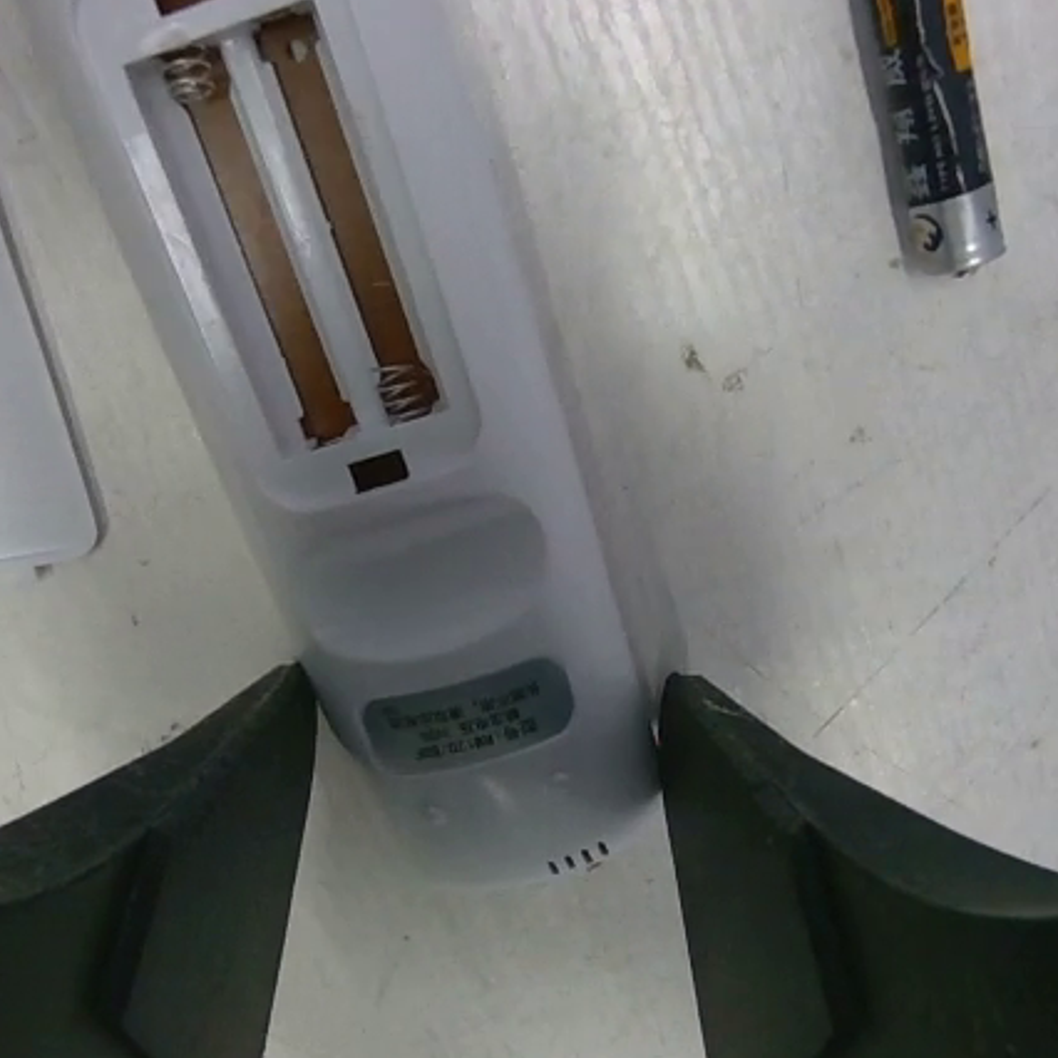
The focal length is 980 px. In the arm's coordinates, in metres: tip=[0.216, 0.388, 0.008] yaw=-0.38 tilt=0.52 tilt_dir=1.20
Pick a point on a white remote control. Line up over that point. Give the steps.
White remote control: pixel (373, 353)
Where the gripper would land: (484, 695)
Error right in the image ~ -0.013 m
Error up in the image ~ 0.053 m
Image right, in the arm's axes = (cos(yaw), sin(yaw)) = (cos(-0.38), sin(-0.38)) = (0.929, -0.371)
Image up, in the arm's axes = (-sin(yaw), cos(yaw)) = (0.371, 0.929)
Move = error right * image right + error up * image up = -0.013 * (0.929, -0.371) + 0.053 * (0.371, 0.929) = (0.008, 0.054) m
Target = tip + move = (0.216, 0.388) + (0.008, 0.054) = (0.224, 0.442) m
Length of the move = sqrt(0.008**2 + 0.054**2) = 0.055 m
Lined up to begin with (within 0.02 m)? 0.055 >= 0.02, so no
